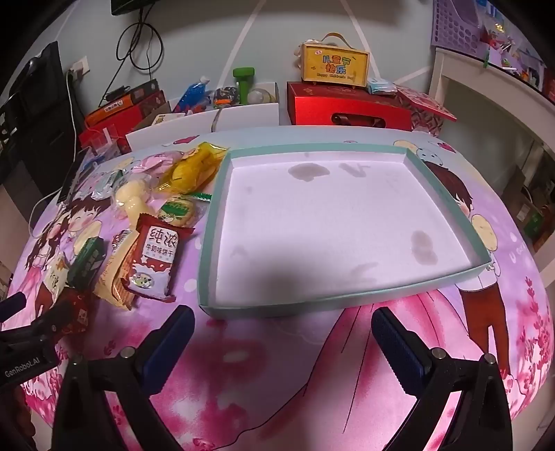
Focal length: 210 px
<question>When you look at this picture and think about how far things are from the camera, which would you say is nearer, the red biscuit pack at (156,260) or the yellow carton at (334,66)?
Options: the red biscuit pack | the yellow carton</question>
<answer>the red biscuit pack</answer>
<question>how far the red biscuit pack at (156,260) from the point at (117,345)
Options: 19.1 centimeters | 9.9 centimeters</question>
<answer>9.9 centimeters</answer>
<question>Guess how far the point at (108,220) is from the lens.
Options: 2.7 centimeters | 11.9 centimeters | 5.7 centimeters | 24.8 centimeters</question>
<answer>24.8 centimeters</answer>
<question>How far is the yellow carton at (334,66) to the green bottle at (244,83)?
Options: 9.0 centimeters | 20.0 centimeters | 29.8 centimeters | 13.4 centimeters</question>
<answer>29.8 centimeters</answer>
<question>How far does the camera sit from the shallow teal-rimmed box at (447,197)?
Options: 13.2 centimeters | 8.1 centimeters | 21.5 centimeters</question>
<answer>21.5 centimeters</answer>
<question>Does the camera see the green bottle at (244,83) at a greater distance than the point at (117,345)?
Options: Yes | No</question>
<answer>Yes</answer>
